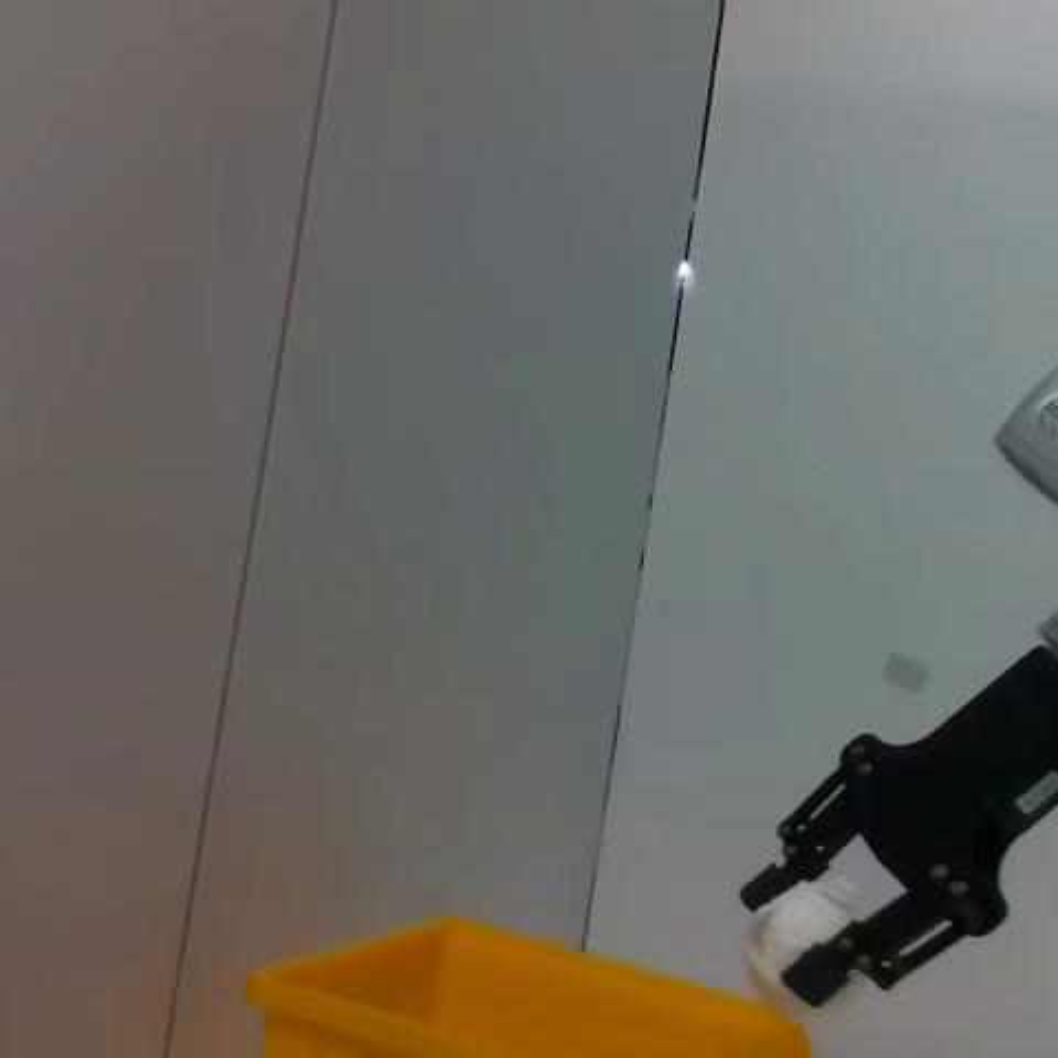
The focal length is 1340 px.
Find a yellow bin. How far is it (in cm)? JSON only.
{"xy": [444, 990], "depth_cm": 62.6}
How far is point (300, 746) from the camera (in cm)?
62.8
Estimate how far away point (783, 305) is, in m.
0.919
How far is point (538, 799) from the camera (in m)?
0.852
